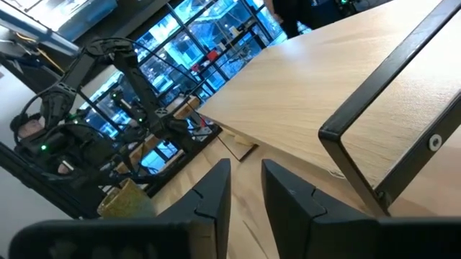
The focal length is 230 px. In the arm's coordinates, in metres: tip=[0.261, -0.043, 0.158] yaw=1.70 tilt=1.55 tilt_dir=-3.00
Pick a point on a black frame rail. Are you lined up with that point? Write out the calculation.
Black frame rail: at (378, 198)
Going straight down, the gripper lands at: (287, 209)
Error right in the image ≈ 0.037 m
Error up in the image ≈ -0.019 m (measured parallel to the ground, though from here the point appears above the landing spot)
Image right, in the arm's axes = (cos(yaw), sin(yaw)) = (cos(1.70), sin(1.70)) = (-0.129, 0.992)
Image up, in the arm's axes = (-sin(yaw), cos(yaw)) = (-0.992, -0.129)
Move = error right × image right + error up × image up = 0.037 × (-0.129, 0.992) + (-0.019) × (-0.992, -0.129) = (0.014, 0.039) m
New position = tip + move = (0.261, -0.043) + (0.014, 0.039) = (0.275, -0.004) m
Length of the move = √(0.014² + 0.039²) = 0.041 m
Lined up (within 0.02 m)? 0.041 ≥ 0.02, so no
